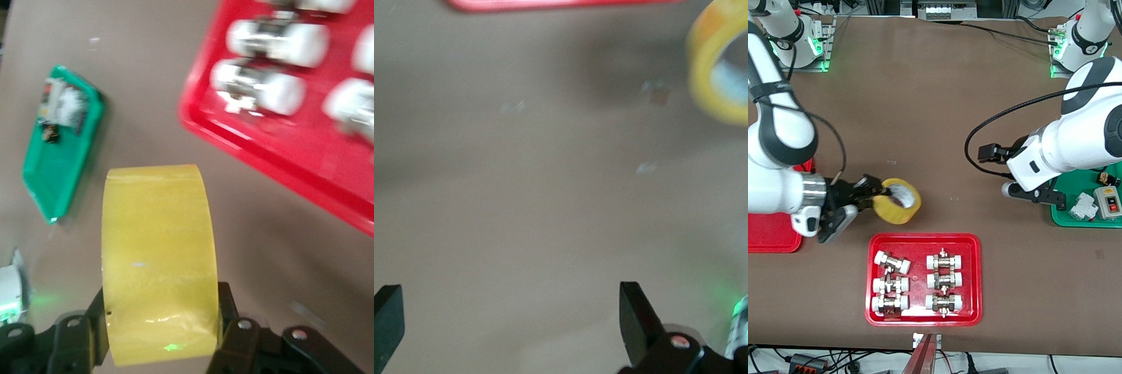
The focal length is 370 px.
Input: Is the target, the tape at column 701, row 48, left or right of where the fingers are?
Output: right
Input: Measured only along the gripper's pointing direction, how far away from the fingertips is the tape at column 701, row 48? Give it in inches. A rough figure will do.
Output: 7
